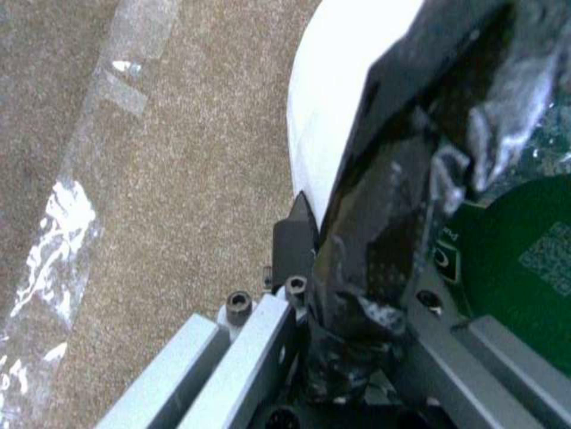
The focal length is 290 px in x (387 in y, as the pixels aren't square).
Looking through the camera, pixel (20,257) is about 25.6 centimeters away.
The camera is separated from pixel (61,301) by 26.5 centimeters.
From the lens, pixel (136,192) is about 28.3 centimeters away.
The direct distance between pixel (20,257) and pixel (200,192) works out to 16.2 centimeters.
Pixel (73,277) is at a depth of 26.8 centimeters.
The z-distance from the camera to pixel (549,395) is 6.1 centimeters.
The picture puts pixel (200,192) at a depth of 30.0 centimeters.
